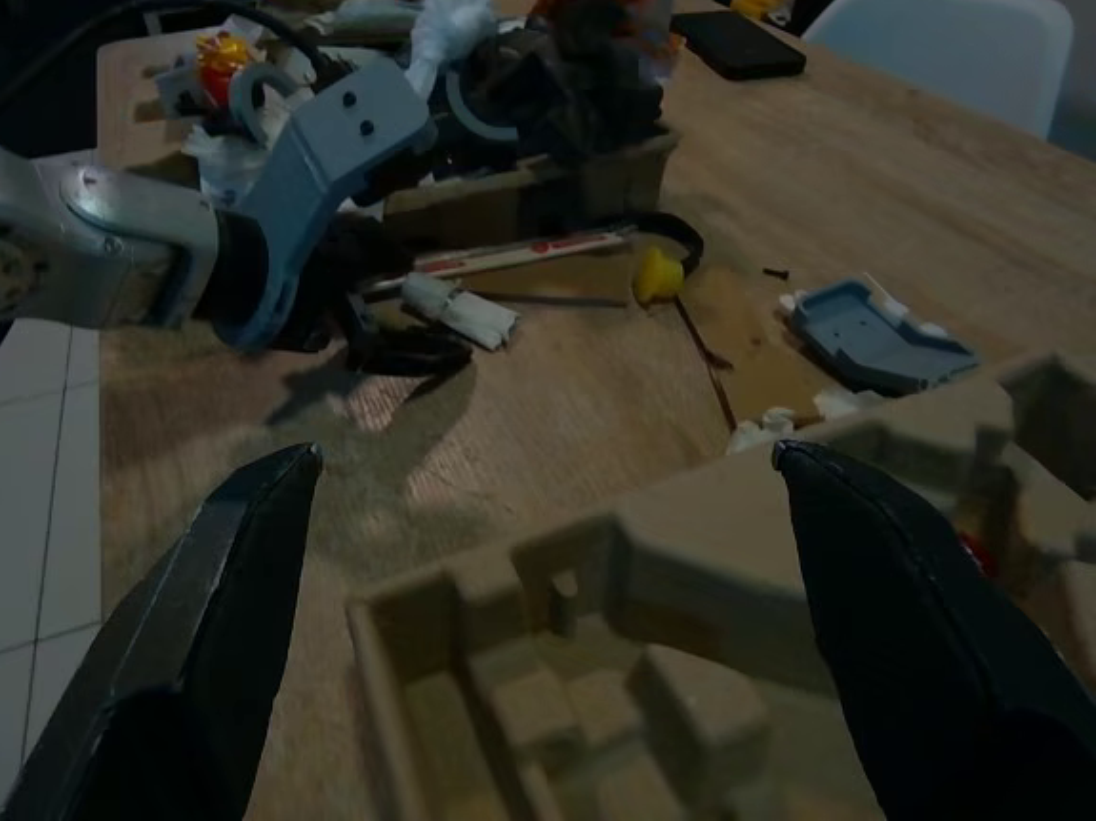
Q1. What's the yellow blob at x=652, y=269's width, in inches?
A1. Somewhere near 1.1 in.

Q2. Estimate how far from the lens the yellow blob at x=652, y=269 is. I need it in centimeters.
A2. I'd say 42.1 cm.

